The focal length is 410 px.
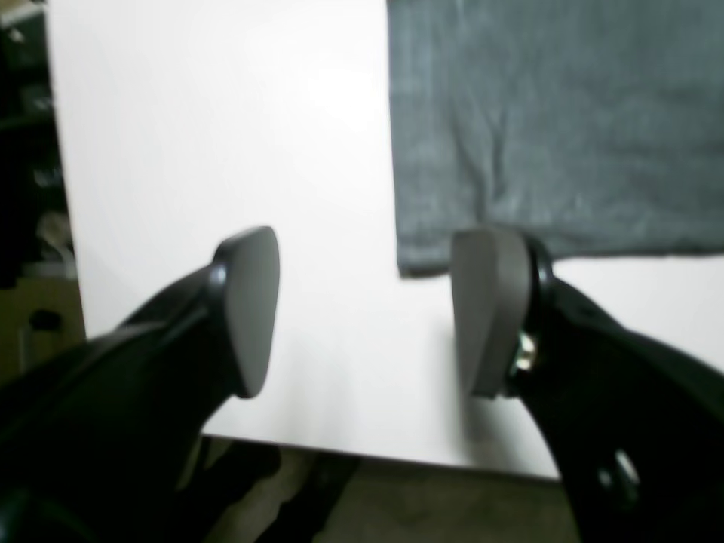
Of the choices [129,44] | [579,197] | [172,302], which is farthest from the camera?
[129,44]

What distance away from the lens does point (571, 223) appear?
14.5 cm

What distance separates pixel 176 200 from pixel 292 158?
7.0 cm

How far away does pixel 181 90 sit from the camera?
0.20 meters

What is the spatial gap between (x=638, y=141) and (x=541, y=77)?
4.0 centimetres

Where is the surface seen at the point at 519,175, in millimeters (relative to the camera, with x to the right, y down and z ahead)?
(58, -35, 150)

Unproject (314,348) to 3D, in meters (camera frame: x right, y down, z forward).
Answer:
(-0.022, 0.036, 0.189)

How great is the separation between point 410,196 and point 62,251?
929mm

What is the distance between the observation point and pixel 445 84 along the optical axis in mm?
157

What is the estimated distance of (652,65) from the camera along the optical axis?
135 mm

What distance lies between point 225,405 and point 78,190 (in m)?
0.15

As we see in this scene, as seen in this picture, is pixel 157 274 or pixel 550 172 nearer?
pixel 550 172

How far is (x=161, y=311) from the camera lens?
7.9cm

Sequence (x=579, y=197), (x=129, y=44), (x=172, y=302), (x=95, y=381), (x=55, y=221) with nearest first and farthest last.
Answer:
(x=95, y=381) → (x=172, y=302) → (x=579, y=197) → (x=129, y=44) → (x=55, y=221)

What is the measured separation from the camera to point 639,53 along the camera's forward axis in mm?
136

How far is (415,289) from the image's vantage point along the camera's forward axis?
0.17 meters

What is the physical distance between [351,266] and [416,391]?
0.06 meters

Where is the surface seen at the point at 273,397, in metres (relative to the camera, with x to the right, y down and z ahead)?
(-0.043, 0.061, 0.200)

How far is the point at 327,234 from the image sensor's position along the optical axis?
181 mm

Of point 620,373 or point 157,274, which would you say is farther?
point 157,274

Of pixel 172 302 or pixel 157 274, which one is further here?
pixel 157 274

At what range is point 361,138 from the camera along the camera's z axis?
17.2 cm

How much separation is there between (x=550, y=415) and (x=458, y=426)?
0.09 meters
